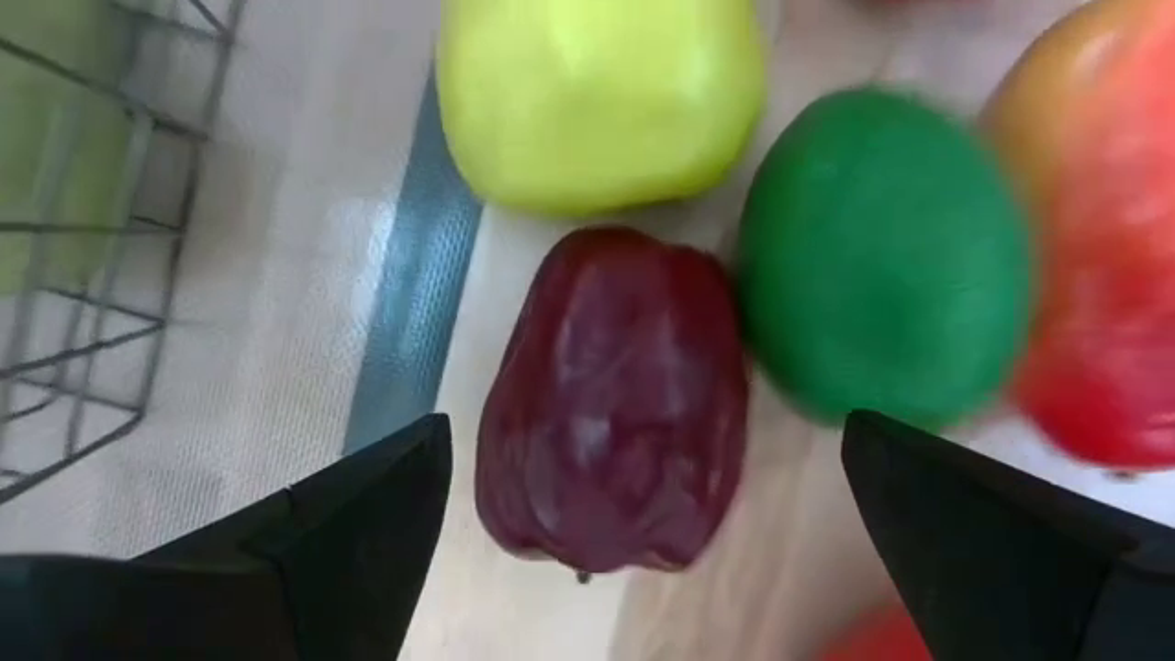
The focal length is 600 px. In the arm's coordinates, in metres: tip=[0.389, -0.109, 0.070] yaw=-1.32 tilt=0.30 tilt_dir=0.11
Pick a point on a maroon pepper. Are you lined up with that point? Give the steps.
Maroon pepper: at (615, 399)
Spot straight below the gripper: (636, 422)
Error right in the picture: about -0.005 m
Error up in the picture: about 0.005 m
Picture right, in the arm's axes = (cos(yaw), sin(yaw)) = (cos(-1.32), sin(-1.32)) = (0.248, -0.969)
Picture up, in the arm's axes = (-sin(yaw), cos(yaw)) = (0.969, 0.248)
Move = error right * picture right + error up * picture up = -0.005 * (0.248, -0.969) + 0.005 * (0.969, 0.248) = (0.004, 0.006) m
New position = tip + move = (0.389, -0.109) + (0.004, 0.006) = (0.393, -0.103) m
Distance to move = sqrt(0.004^2 + 0.006^2) = 0.007 m
Lined up (within 0.02 m)? 0.007 < 0.02, so yes
